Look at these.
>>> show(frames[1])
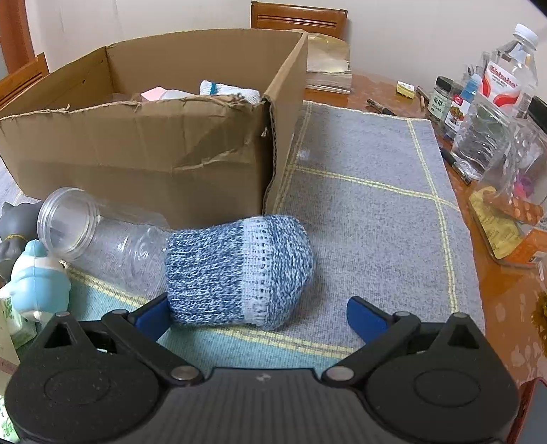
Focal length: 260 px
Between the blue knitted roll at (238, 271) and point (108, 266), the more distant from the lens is point (108, 266).
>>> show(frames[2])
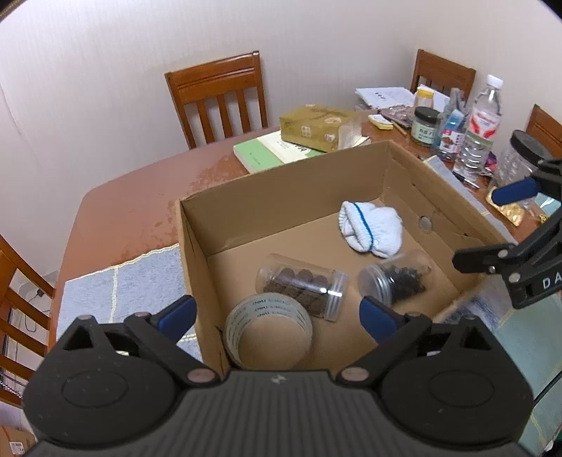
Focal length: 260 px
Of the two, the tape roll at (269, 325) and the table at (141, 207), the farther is the table.
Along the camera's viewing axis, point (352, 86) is 1.116 meters out.
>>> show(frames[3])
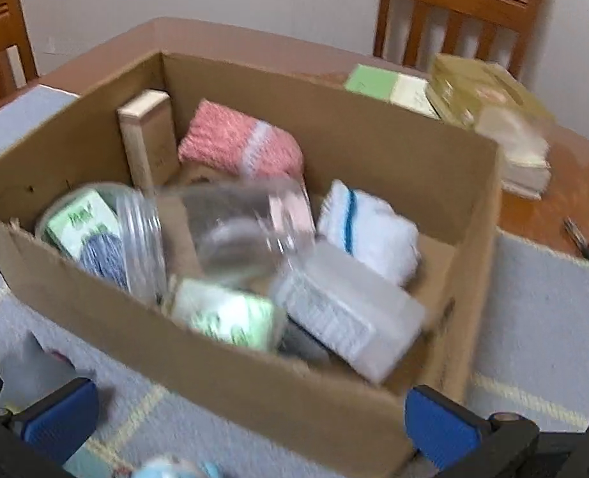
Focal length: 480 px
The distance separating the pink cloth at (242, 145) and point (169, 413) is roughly 0.182 meters.
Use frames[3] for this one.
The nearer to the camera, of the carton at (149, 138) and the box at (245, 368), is the box.
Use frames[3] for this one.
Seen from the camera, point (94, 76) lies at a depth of 0.567 meters.
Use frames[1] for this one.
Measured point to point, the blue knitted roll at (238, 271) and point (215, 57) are 0.271 meters apart.
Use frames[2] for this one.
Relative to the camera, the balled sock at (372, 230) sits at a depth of 0.308 meters.
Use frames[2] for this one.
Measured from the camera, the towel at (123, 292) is 0.316 meters away.
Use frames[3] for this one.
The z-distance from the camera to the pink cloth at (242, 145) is 0.322 meters.
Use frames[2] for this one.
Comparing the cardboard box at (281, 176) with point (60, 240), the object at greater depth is point (60, 240).
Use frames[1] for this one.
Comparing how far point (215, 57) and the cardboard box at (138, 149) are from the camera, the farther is point (215, 57).
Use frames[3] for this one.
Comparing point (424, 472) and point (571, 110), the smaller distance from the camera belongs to point (424, 472).
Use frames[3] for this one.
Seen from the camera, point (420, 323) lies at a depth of 0.255 meters.
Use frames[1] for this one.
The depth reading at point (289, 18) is 0.809 meters.
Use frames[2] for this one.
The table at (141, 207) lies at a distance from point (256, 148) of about 0.250 meters.
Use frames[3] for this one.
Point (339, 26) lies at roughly 1.175 meters from the camera.
